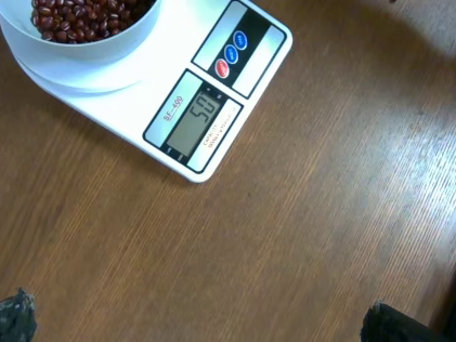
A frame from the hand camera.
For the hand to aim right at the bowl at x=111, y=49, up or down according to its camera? up
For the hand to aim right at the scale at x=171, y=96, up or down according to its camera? up
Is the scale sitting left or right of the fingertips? left
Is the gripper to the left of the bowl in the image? nope
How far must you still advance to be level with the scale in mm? around 213 mm
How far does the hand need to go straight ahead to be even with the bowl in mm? around 180 mm
